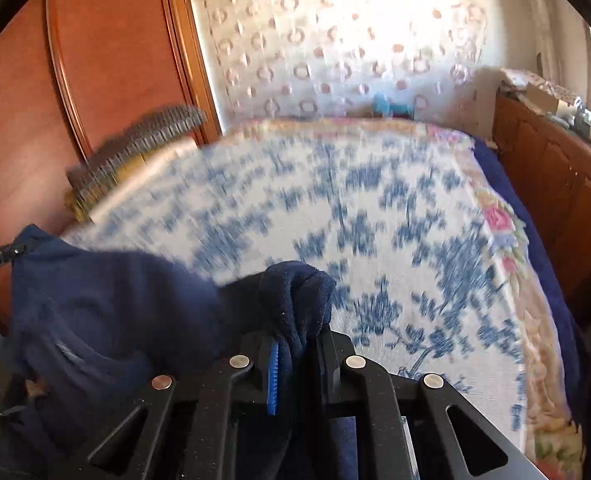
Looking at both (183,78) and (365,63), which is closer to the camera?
(183,78)

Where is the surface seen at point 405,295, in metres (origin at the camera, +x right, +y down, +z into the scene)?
(0.080, 0.040, 0.173)

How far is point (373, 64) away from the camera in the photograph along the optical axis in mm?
1550

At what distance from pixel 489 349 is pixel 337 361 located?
134 mm

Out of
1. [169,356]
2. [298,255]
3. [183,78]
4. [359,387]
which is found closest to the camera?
[359,387]

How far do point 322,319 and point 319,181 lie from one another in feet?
0.729

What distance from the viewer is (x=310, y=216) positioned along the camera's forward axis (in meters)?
0.254

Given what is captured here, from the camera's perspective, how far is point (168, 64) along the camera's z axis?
97.7 centimetres

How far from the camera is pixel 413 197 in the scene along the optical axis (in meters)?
0.255

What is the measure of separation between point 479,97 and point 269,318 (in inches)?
86.28

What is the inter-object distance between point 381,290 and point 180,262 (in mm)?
184

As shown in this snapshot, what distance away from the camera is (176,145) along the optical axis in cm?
46.0

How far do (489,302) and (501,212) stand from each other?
2.148 feet

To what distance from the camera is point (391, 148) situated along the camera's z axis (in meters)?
0.353

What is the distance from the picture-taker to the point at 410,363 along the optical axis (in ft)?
0.457

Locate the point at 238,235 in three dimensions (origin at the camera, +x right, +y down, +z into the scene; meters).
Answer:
(-0.055, -0.005, 0.250)

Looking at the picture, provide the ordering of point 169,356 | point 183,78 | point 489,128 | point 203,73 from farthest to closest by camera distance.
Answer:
point 203,73
point 489,128
point 183,78
point 169,356

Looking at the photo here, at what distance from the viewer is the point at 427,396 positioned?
59 mm

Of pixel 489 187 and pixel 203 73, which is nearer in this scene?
pixel 489 187

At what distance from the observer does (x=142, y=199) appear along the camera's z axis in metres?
0.366

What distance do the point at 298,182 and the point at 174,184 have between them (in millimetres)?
208

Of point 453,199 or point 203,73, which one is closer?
point 453,199

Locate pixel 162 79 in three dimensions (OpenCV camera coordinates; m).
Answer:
(-0.654, -0.804, 0.975)
